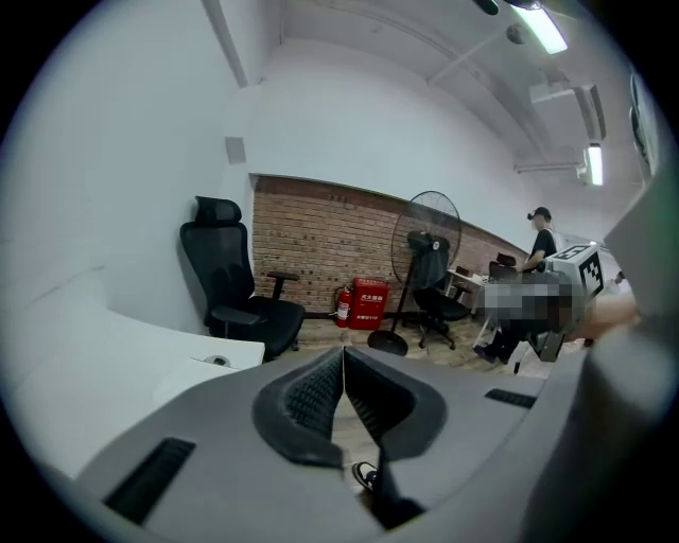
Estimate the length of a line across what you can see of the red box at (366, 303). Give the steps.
Real size ≈ 33.5 cm
Endpoints: (352, 302), (384, 306)
Apparent size = sqrt((384 - 352)^2 + (306 - 302)^2) = 32 px
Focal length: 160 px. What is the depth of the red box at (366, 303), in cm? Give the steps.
Distance = focal length * real size / apparent size = 160 * 33.5 / 32 = 167.5 cm
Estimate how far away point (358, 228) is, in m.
1.551
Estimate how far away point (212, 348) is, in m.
0.297
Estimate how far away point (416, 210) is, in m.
1.027
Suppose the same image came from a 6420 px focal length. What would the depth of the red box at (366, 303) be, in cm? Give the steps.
Distance = focal length * real size / apparent size = 6420 * 33.5 / 32 = 6720.9 cm
